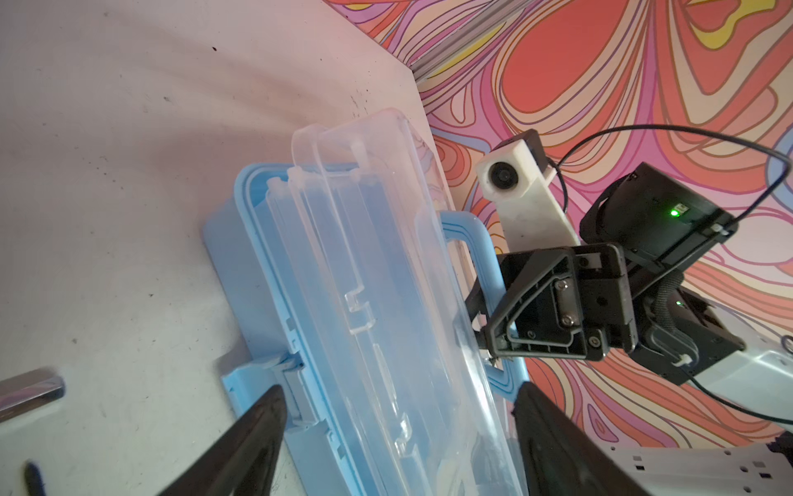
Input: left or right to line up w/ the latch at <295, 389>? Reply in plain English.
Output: Should be left.
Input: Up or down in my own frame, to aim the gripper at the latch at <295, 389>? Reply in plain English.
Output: To aim directly at the latch at <295, 389>, the end effector must shift, in its own frame, down.
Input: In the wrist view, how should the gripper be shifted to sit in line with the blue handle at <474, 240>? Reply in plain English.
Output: The offset is 4.8 cm to the right and 1.3 cm up.
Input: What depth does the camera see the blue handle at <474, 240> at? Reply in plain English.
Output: 17.0 cm, roughly.
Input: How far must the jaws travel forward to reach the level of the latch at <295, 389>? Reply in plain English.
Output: 4.1 cm or so.
